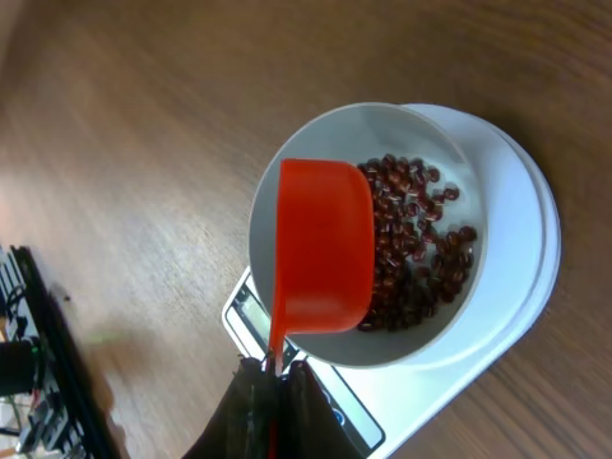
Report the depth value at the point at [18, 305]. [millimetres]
531 millimetres.
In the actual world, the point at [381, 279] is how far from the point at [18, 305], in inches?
21.0 inches.
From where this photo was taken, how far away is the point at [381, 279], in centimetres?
21.8 centimetres.
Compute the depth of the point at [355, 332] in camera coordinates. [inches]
8.6 inches.
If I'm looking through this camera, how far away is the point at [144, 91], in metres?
0.454 metres.
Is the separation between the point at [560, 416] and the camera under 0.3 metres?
Yes.
